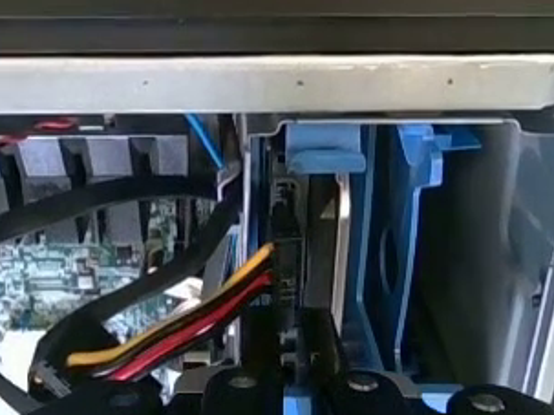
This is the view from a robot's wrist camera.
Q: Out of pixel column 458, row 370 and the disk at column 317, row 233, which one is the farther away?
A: pixel column 458, row 370
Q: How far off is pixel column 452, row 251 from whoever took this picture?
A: 230 mm
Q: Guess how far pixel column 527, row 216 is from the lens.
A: 189 mm
